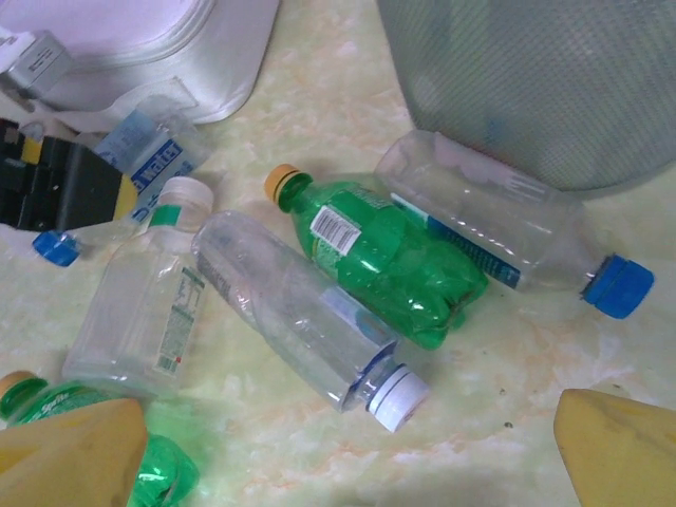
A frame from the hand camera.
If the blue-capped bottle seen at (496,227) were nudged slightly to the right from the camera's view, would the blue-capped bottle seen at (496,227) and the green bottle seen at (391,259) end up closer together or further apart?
Further apart

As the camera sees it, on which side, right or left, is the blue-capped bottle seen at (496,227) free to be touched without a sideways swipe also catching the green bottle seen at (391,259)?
Right

